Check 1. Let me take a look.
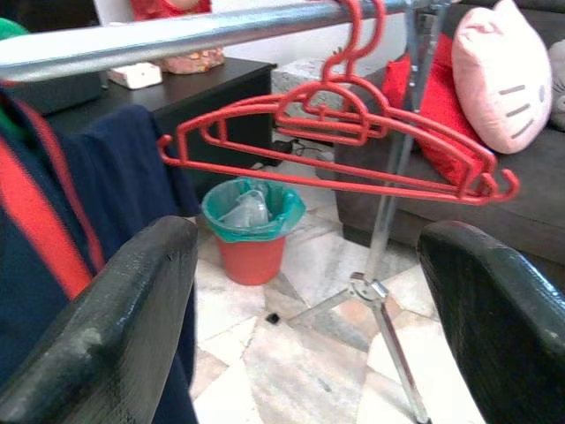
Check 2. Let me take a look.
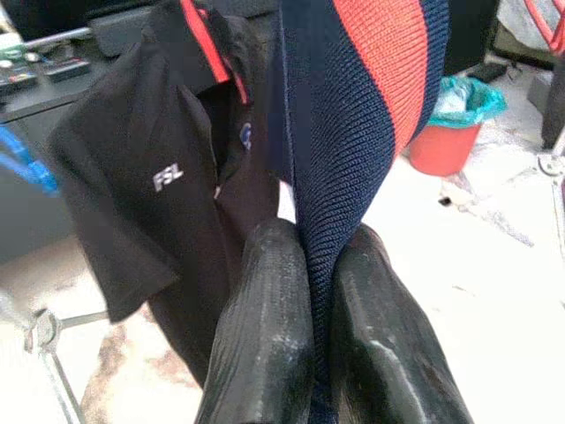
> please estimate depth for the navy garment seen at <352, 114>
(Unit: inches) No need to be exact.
3
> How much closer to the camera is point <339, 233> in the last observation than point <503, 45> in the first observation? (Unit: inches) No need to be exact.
27
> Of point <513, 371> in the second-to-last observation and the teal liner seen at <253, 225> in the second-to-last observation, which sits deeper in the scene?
teal liner seen at <253, 225> in the second-to-last observation
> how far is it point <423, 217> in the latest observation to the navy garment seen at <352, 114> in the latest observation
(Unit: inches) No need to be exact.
43
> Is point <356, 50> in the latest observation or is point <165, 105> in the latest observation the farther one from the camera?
point <165, 105> in the latest observation
